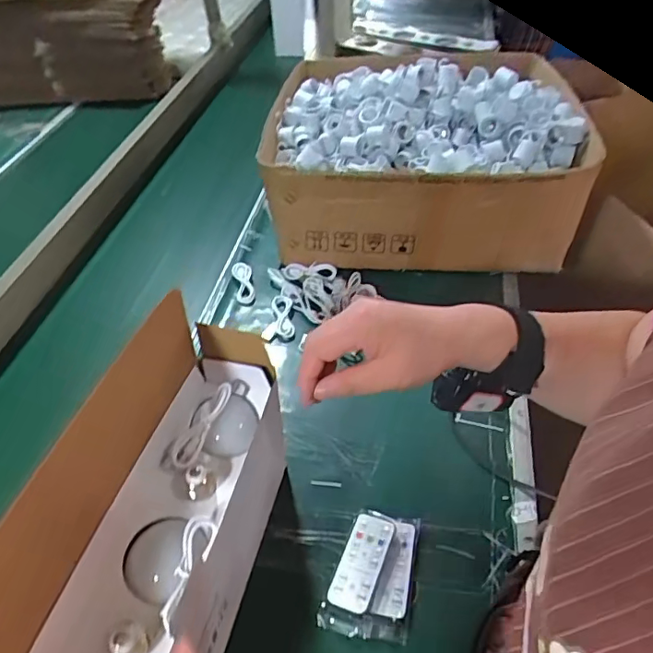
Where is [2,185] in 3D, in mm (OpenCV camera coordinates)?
(-582, -252, 963)

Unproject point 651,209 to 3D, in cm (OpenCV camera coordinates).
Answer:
(71.8, -25.8, 118.5)

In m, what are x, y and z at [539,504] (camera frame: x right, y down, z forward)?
(0.209, 0.175, 0.527)

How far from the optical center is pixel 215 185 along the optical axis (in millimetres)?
1313

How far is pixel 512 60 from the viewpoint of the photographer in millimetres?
833

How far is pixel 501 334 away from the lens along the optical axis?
16.00 inches

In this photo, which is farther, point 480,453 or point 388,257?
point 388,257

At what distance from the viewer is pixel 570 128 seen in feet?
2.37

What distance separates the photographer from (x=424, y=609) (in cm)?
47.0

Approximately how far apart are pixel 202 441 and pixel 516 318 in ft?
0.87

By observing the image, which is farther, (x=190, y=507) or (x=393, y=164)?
(x=393, y=164)

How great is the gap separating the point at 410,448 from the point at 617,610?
333mm

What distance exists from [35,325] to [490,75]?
103.3 centimetres

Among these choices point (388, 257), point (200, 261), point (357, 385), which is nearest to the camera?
point (357, 385)

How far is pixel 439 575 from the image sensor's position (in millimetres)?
487

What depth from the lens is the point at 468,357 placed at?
0.40 meters

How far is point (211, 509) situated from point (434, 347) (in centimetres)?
21.1

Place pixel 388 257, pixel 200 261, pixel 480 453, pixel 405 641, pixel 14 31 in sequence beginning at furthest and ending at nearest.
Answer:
pixel 200 261 > pixel 14 31 > pixel 388 257 > pixel 480 453 > pixel 405 641

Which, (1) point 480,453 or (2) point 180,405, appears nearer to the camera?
(2) point 180,405

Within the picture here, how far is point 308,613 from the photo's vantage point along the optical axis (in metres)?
0.47

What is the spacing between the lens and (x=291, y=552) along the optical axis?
1.666ft

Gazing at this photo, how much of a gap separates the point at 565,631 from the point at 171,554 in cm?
26.3

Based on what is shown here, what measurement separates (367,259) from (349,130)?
20.7 cm
